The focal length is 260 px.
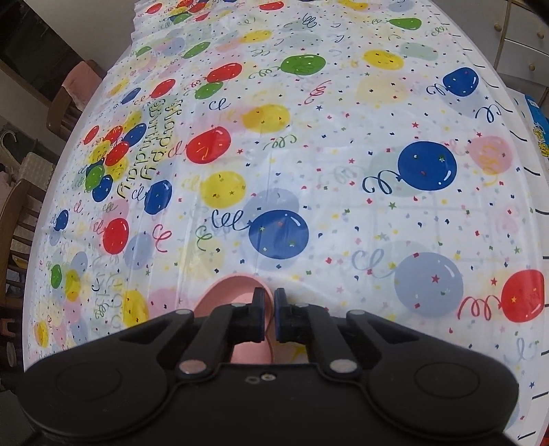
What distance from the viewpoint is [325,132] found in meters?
0.20

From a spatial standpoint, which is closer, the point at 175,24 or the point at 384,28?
the point at 384,28

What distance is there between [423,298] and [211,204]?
0.597ft

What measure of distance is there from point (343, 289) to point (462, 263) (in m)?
0.09

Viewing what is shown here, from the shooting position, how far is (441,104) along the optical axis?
0.17 metres

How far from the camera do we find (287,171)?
203 mm

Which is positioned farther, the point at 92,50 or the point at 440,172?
the point at 92,50

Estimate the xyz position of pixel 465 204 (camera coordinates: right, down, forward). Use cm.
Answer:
(14.5, -2.1, 14.8)

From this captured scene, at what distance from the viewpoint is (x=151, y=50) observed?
1.297ft

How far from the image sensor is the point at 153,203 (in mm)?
242

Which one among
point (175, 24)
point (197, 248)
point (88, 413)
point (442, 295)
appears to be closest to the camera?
point (88, 413)

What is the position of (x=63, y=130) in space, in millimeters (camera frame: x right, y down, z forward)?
(-753, -376, 651)

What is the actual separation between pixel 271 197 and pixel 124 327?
0.19 m

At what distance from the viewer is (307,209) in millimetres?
188

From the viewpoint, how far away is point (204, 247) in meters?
0.20

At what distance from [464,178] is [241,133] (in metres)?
0.20

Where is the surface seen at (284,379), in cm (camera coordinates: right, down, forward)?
(0.4, 3.4, 5.3)

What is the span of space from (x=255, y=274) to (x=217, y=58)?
312 millimetres

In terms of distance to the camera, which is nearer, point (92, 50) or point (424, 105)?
point (424, 105)

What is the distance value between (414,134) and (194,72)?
0.31m

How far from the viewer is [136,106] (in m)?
0.33

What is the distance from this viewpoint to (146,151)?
0.28m

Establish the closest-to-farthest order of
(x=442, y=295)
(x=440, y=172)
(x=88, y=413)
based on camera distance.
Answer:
(x=88, y=413) < (x=442, y=295) < (x=440, y=172)
